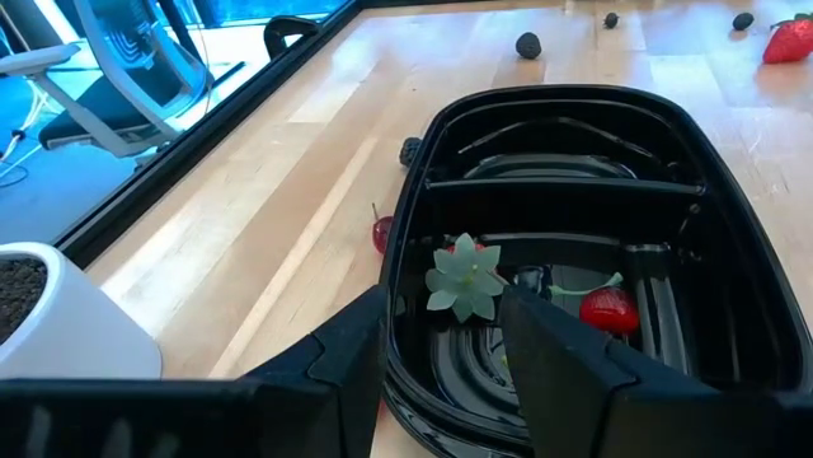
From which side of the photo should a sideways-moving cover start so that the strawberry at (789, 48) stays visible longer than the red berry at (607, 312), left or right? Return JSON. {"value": "left"}
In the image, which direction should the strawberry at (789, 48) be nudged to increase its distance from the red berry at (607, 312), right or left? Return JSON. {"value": "right"}
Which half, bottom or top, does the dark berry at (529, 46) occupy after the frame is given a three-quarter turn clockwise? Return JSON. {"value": "top"}
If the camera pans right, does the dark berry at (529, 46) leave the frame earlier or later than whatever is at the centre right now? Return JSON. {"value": "later"}
